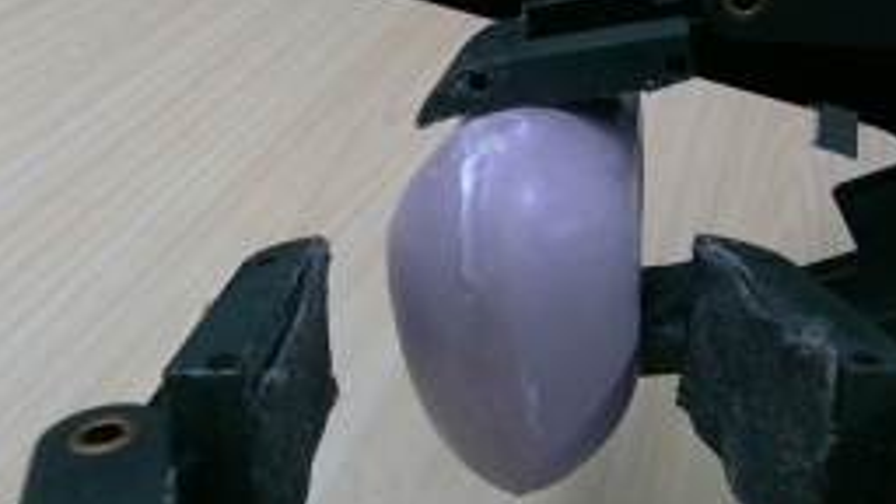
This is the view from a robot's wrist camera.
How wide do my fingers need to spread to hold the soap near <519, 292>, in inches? I'd estimate 1.1 inches.
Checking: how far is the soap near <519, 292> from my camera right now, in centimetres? The depth is 7.2 centimetres.
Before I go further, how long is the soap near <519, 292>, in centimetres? 4.1 centimetres, roughly.
